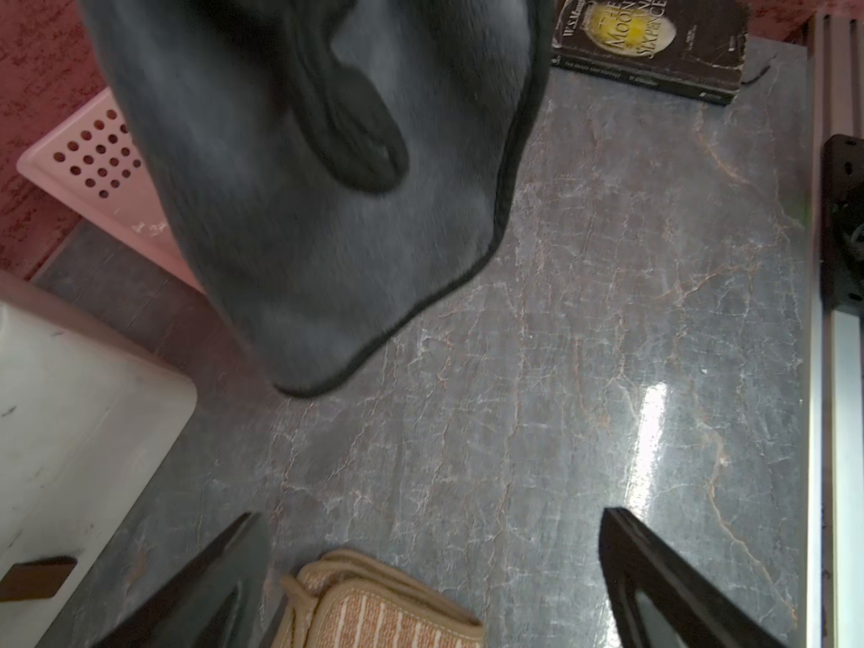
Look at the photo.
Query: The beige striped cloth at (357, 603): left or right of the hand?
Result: left
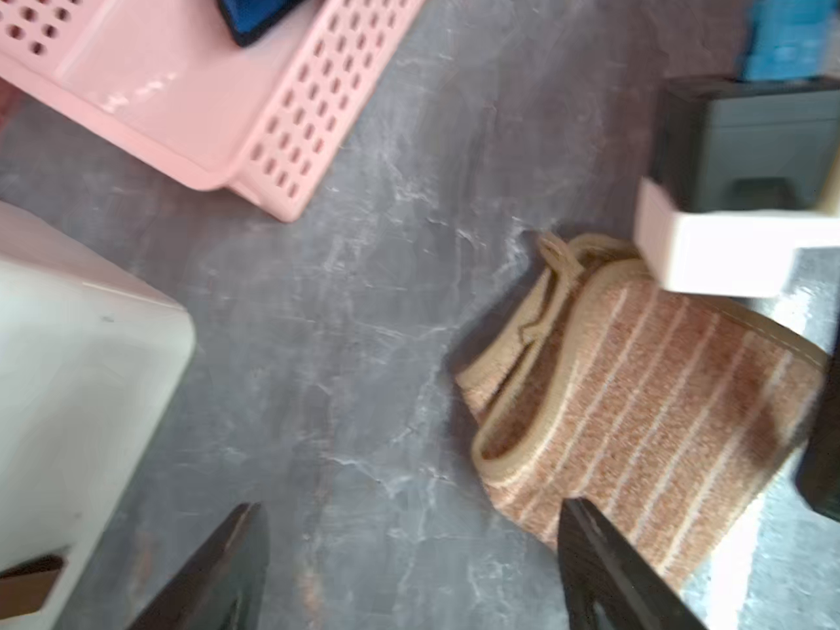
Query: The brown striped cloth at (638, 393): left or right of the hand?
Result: right
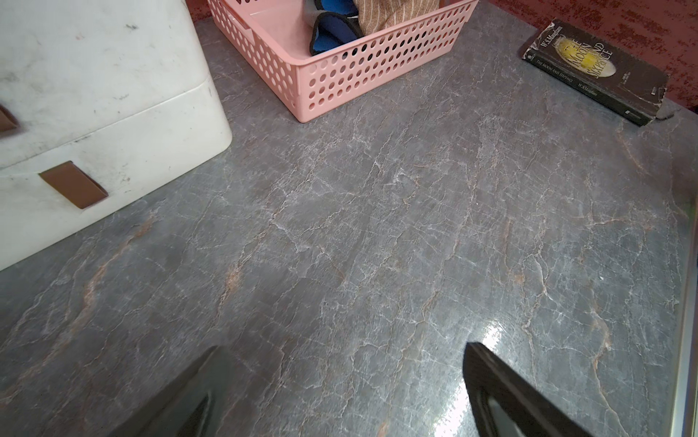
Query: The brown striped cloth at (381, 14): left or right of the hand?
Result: right
